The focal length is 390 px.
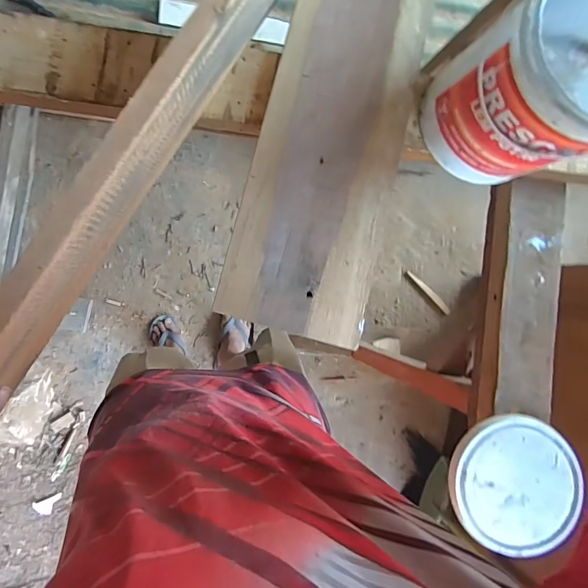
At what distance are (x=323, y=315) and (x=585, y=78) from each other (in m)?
0.435

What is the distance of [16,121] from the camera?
3.556 ft

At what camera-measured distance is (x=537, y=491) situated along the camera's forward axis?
61.7cm

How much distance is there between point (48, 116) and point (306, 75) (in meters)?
1.171

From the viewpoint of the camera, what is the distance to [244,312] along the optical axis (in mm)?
470

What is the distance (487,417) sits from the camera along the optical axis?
62.3 centimetres

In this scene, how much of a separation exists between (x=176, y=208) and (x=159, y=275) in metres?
0.241

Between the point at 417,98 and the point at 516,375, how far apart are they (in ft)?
1.351

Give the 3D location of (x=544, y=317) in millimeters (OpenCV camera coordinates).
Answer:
(349, 26, 632)

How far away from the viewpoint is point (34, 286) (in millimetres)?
302

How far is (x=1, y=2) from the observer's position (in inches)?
38.15

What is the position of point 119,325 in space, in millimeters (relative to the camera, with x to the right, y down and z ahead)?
(-602, 102, 1289)

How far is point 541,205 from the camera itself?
0.629 meters

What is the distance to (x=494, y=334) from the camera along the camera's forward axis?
626 millimetres

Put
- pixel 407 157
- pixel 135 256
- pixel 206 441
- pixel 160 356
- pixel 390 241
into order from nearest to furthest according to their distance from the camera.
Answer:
pixel 206 441, pixel 407 157, pixel 160 356, pixel 135 256, pixel 390 241

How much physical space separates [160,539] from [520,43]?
49.2 cm

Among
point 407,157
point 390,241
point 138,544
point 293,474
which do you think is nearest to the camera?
point 138,544

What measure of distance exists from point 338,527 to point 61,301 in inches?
12.89

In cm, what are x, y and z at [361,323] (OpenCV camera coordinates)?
(7.7, 3.1, 50.0)

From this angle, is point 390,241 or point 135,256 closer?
point 135,256

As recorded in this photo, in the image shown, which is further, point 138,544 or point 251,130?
point 251,130

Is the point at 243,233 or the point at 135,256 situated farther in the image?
the point at 135,256

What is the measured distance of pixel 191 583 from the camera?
0.716ft
